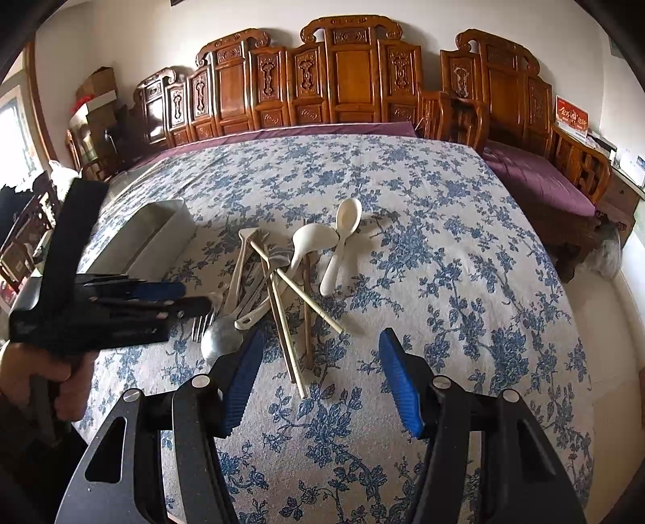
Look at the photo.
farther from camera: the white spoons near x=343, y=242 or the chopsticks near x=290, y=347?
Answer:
white spoons
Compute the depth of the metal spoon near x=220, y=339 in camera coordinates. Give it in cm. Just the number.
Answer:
21.4
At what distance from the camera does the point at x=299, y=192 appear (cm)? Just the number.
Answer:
40.1
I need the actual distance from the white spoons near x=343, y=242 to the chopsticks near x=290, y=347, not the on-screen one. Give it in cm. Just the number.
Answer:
14.6
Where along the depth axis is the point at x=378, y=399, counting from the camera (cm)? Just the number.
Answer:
17.6
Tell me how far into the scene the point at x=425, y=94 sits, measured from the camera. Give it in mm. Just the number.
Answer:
748
